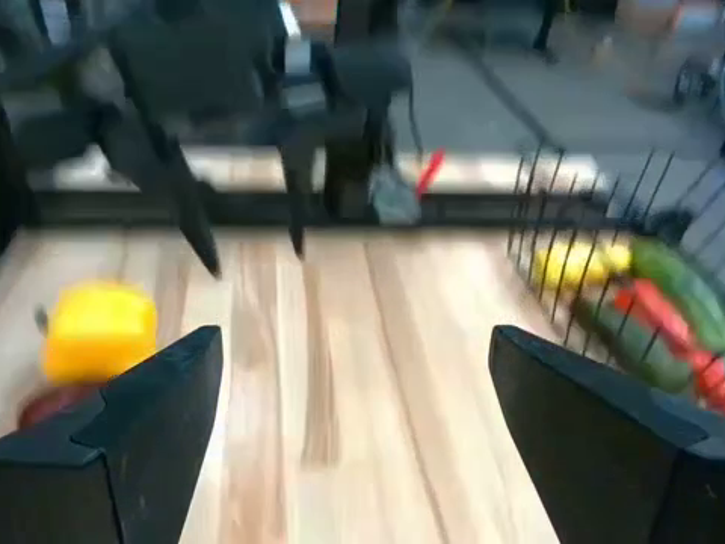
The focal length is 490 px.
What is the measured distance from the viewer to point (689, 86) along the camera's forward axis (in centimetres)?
366.9

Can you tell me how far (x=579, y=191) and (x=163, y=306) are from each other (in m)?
0.540

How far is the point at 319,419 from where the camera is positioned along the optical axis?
37.7 centimetres

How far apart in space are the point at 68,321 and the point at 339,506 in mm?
227

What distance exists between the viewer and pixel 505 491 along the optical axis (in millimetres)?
354

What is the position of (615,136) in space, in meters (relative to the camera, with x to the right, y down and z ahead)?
(1.478, -0.796, 3.003)

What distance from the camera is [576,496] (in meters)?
0.082

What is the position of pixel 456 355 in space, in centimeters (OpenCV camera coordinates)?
(8.3, 7.5, 44.8)

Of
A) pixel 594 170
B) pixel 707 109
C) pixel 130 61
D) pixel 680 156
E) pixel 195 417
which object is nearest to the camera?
pixel 195 417

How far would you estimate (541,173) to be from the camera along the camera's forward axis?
2.349ft

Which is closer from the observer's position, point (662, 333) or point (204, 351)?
point (204, 351)

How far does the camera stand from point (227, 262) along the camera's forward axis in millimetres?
505

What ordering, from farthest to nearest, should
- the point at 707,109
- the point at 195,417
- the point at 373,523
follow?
the point at 707,109 → the point at 373,523 → the point at 195,417

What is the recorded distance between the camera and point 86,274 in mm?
464

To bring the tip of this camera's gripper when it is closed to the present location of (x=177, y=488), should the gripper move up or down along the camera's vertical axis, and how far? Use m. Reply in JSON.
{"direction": "down", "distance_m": 0.018}

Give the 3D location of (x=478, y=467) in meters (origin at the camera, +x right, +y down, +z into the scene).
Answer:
(0.083, 0.142, 0.366)

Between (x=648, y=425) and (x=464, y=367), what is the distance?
14.94 inches

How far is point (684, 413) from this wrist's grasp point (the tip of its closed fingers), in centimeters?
5.8

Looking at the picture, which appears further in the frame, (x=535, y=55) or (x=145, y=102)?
(x=535, y=55)

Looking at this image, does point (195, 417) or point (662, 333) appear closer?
point (195, 417)

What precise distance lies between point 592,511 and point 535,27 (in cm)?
493.3

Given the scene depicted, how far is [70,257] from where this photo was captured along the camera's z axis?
48.0cm

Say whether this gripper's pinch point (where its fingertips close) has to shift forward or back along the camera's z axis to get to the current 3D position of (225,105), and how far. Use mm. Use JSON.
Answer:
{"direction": "forward", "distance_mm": 99}

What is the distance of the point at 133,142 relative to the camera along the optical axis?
220 mm

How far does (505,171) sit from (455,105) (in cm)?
260.3

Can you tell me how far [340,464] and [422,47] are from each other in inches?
165.69

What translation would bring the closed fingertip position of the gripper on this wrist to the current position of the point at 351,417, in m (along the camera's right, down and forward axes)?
(-0.011, 0.095, 0.273)
